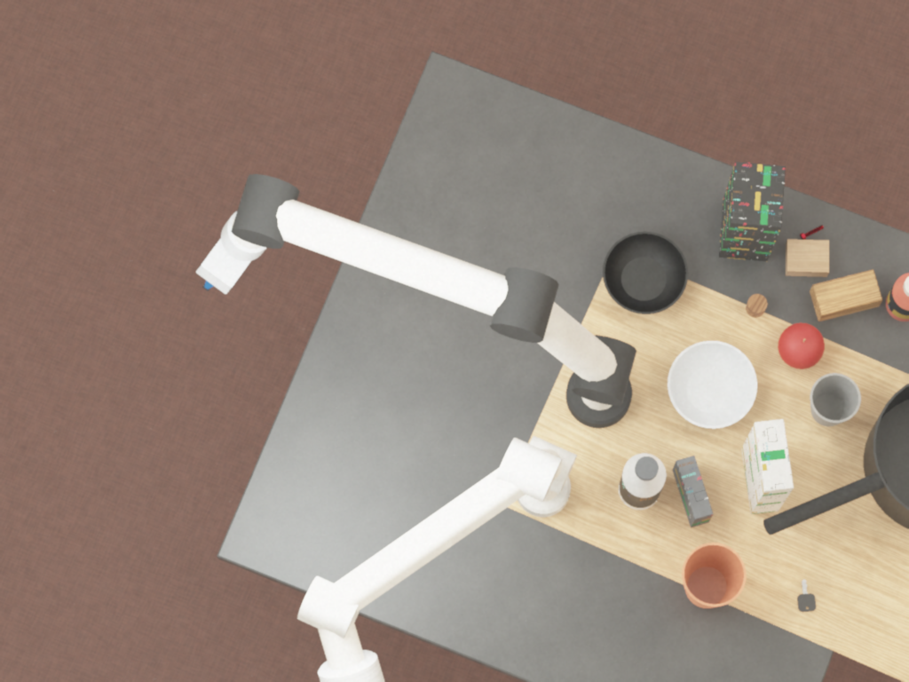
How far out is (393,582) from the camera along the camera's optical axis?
324.8 cm

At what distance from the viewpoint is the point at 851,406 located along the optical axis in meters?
3.72

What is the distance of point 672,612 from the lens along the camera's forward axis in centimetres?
370.3

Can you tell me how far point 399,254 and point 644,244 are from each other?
1.694ft

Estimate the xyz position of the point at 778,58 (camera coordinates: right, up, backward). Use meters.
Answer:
(0.543, 0.474, -4.690)

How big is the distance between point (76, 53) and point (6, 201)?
279mm

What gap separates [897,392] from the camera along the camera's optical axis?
3650 millimetres

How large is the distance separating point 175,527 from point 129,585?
0.12 m

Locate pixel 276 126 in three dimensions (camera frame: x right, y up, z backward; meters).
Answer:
(-0.297, 0.358, -4.666)

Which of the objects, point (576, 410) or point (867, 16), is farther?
point (867, 16)

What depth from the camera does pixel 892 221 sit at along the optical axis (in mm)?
4625

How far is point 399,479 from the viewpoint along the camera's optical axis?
3744 mm

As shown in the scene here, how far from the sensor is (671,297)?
3.78m

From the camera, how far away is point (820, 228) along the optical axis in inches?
150.15

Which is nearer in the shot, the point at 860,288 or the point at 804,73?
the point at 860,288

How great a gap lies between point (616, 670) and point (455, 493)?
318 mm
